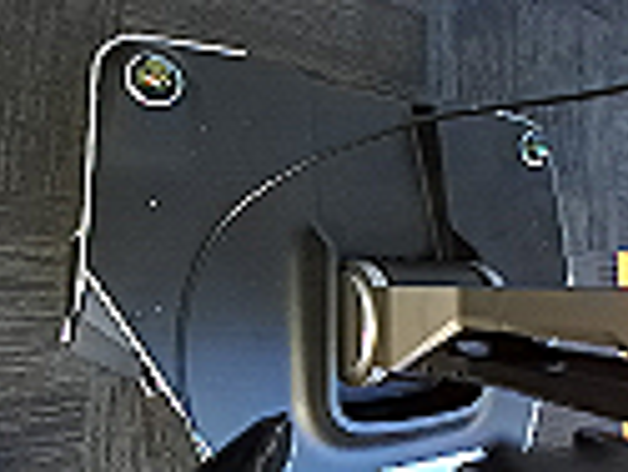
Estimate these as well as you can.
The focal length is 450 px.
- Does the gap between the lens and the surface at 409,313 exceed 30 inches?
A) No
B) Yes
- A)
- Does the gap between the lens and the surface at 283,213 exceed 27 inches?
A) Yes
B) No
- B)
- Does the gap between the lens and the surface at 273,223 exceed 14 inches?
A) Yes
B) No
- A)
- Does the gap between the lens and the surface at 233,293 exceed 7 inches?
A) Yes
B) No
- A)
